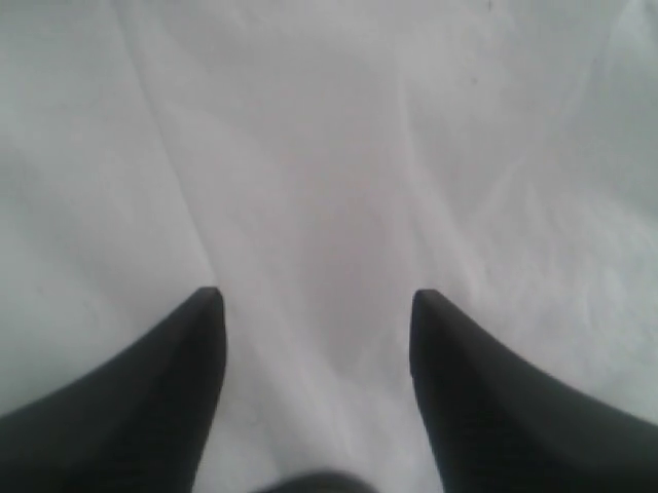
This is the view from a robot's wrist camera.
Need depth of the spot at (470, 138) from the camera.
about 19.6 cm
From where this photo was taken, how far away is the spot at (353, 312)?
about 17.7 cm
Compare the depth of the spot at (360, 146) and the spot at (131, 140); which is closer to the camera?
the spot at (131, 140)
Depth reading at the spot at (257, 390)?
about 16.5 cm
Depth to the spot at (465, 106), please.
about 19.5 cm
If you stretched a string from the spot at (257, 390) straight to the spot at (470, 138), how long would it be?
about 12.1 cm
